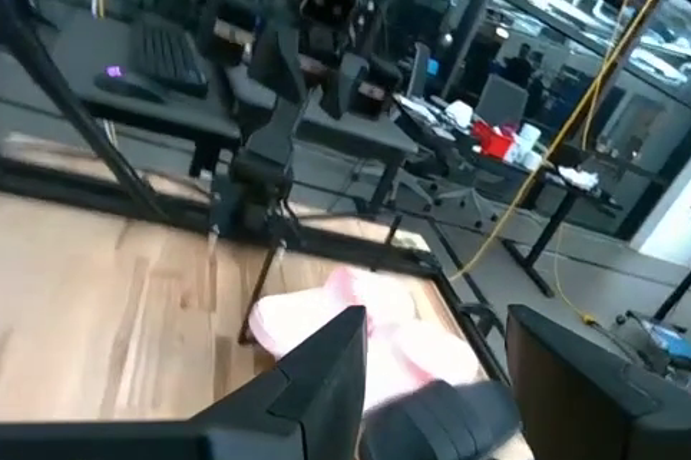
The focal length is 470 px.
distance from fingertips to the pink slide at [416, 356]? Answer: Around 45 centimetres, I'd say.
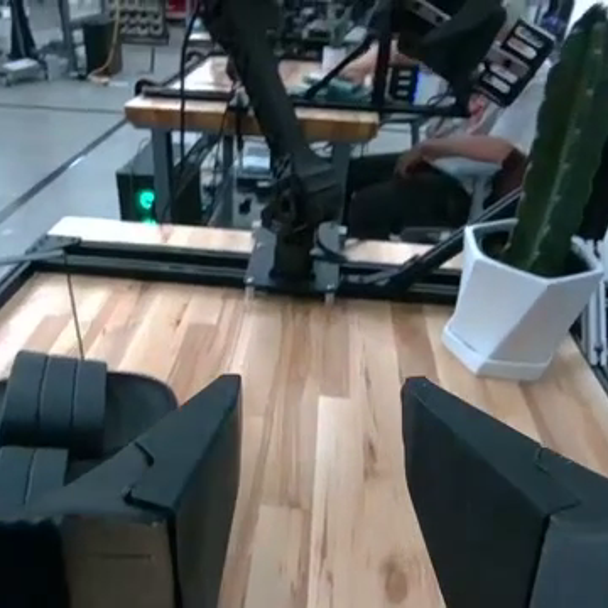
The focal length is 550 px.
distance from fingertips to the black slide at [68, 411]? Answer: Around 34 centimetres, I'd say.
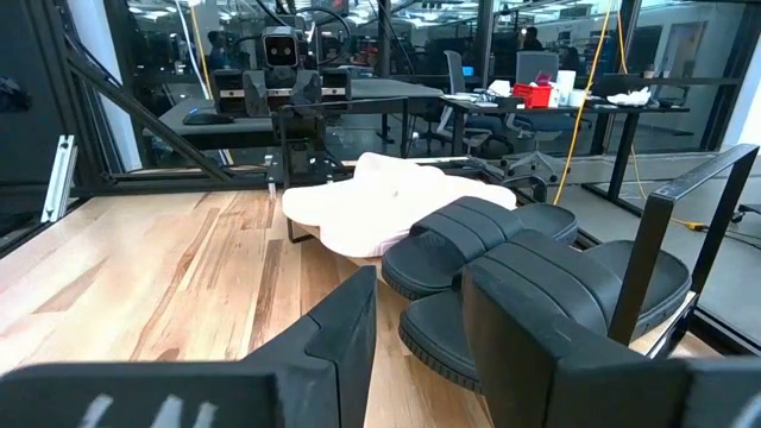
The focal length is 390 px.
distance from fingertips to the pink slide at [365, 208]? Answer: Around 35 centimetres, I'd say.
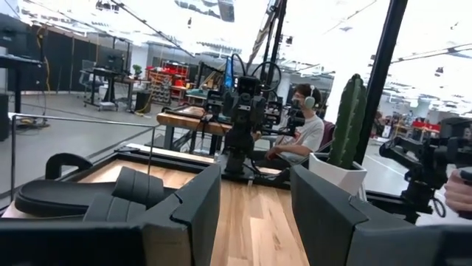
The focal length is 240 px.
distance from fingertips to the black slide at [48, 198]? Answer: Around 37 centimetres, I'd say.
